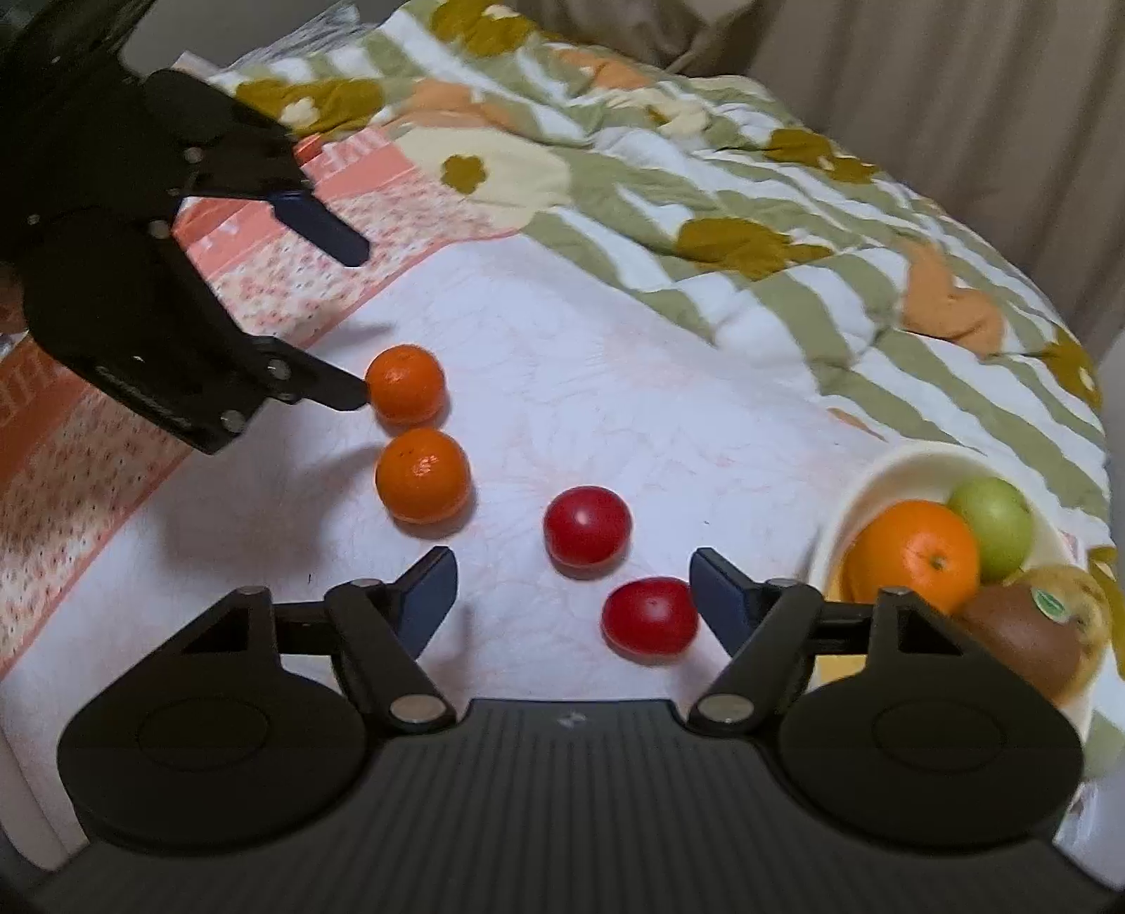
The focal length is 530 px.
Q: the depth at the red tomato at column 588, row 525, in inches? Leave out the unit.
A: 7.3
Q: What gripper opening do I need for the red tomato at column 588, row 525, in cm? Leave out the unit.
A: 3.2
